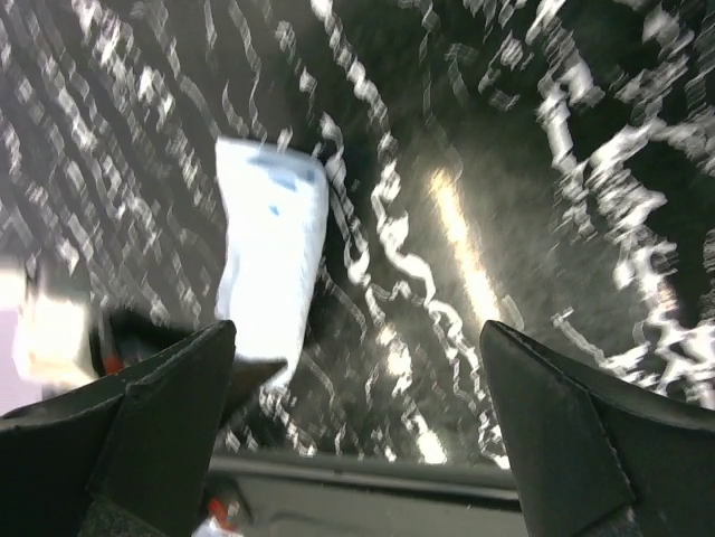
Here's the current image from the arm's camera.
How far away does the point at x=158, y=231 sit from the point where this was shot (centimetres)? About 44.3 centimetres.
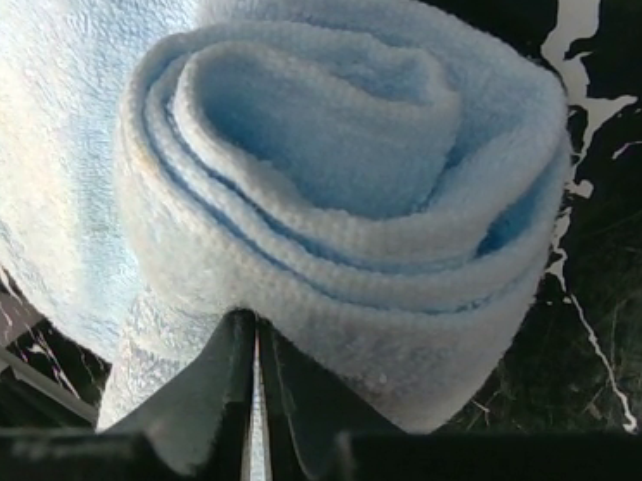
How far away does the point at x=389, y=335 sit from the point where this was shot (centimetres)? About 11.1 centimetres.
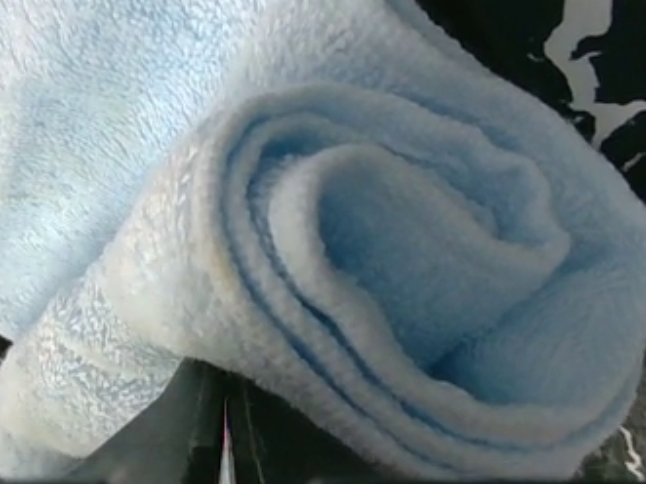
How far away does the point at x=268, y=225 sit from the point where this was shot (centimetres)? About 10.3 centimetres.
